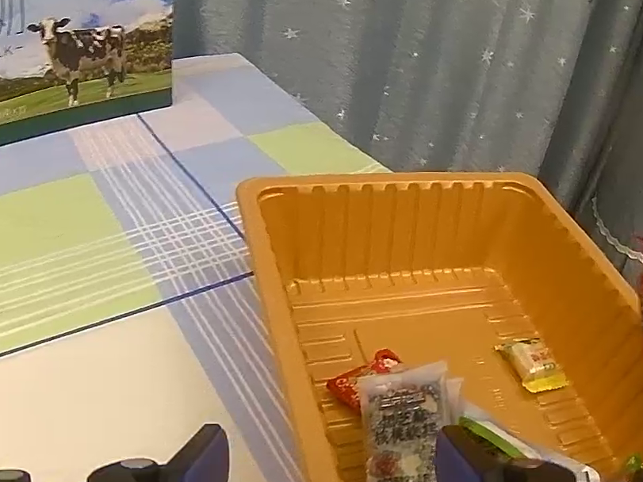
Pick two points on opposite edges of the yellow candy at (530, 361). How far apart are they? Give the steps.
True span ≈ 3.8 cm
Edges: (515, 338), (550, 390)
Span in the image = √((550 − 515)² + (390 − 338)²) = 63 px
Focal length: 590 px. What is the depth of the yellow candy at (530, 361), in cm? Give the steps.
Depth = focal length × true span / span in the image = 590 × 3.8 / 63 = 35.6 cm
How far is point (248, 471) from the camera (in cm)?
28.1
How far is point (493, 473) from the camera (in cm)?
9.8
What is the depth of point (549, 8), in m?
0.963
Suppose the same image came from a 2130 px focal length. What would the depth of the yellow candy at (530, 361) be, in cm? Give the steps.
Depth = focal length × true span / span in the image = 2130 × 3.8 / 63 = 128.5 cm
